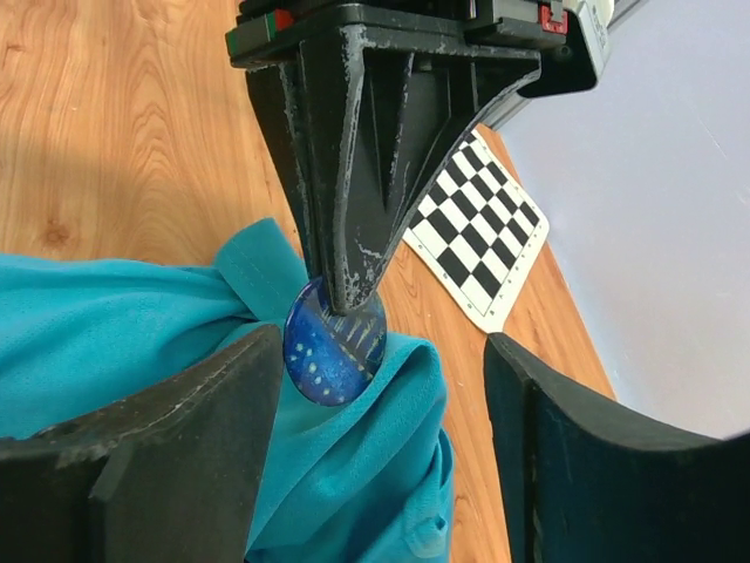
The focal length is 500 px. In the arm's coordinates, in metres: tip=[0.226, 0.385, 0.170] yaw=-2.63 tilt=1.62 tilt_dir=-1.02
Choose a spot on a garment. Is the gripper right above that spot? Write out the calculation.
Garment: pixel (46, 337)
Where the gripper would land: (346, 364)
Gap right in the image: about -0.077 m
Gap up in the image: about 0.026 m
Image right, in the arm's axes = (cos(yaw), sin(yaw)) = (cos(-2.63), sin(-2.63)) = (-0.872, -0.490)
Image up, in the arm's axes = (-sin(yaw), cos(yaw)) = (0.490, -0.872)
Move = gap right * image right + gap up * image up = -0.077 * (-0.872, -0.490) + 0.026 * (0.490, -0.872) = (0.080, 0.015) m
Goal = tip + move = (0.226, 0.385) + (0.080, 0.015) = (0.306, 0.400) m
Length of the move = sqrt(0.080^2 + 0.015^2) = 0.081 m
Lined up (within 0.02 m)? 0.081 >= 0.02, so no
